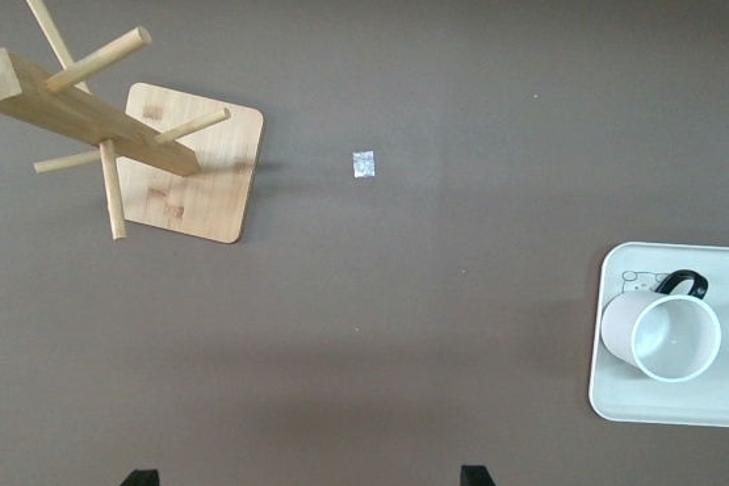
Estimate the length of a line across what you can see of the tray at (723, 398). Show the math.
Physical span ≈ 22.0 cm
Edges: (674, 424), (684, 245)
Span in pixels = √((684 - 674)² + (424 - 245)²) = 179 px
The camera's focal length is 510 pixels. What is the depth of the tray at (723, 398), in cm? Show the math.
Depth = focal length × physical span / span in pixels = 510 × 22.0 / 179 = 62.7 cm
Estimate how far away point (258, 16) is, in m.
0.589
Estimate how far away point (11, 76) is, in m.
0.272
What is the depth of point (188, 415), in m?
0.636
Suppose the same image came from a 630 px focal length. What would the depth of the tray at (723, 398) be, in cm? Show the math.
Depth = focal length × physical span / span in pixels = 630 × 22.0 / 179 = 77.4 cm
